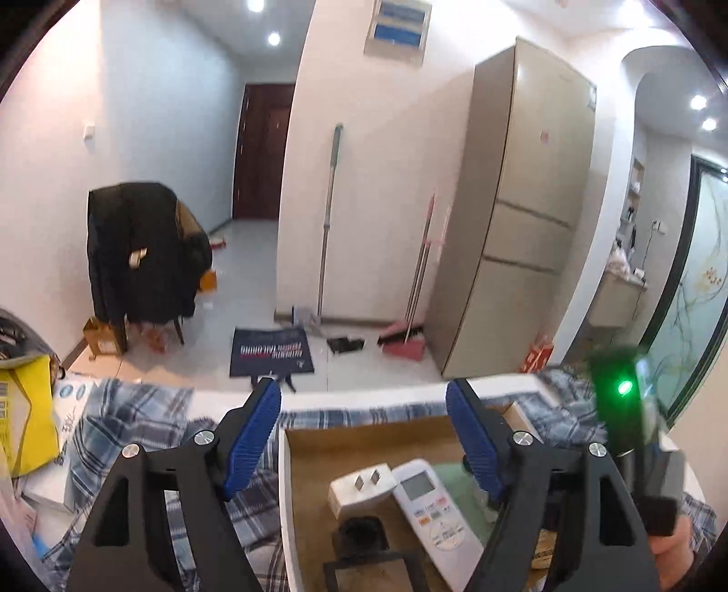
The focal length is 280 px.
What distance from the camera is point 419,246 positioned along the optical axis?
1.54 meters

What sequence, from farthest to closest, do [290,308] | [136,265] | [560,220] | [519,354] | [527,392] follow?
1. [290,308]
2. [519,354]
3. [560,220]
4. [136,265]
5. [527,392]

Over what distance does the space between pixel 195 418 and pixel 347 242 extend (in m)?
1.35

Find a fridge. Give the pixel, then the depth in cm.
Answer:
[523,228], 104.3 cm

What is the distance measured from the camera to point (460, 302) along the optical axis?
51.21 inches

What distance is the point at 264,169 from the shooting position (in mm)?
3481

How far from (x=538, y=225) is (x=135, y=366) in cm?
210.7

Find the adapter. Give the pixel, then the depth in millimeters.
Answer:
(362, 490), 162 millimeters

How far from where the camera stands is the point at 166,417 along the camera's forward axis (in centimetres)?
21.3

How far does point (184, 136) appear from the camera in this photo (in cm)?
189.2

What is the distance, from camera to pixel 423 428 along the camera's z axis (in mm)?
239

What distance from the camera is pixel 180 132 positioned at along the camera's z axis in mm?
1802

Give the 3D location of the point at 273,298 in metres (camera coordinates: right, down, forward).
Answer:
(-0.648, -0.061, 1.940)

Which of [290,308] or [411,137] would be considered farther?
[290,308]

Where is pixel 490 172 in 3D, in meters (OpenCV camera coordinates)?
(0.552, -0.588, 1.031)

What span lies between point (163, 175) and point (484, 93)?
2.46m

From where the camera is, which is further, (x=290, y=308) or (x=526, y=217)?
(x=290, y=308)

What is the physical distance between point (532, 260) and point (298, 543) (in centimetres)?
133.5

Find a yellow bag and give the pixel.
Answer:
(25, 410)

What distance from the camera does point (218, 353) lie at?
1351 millimetres
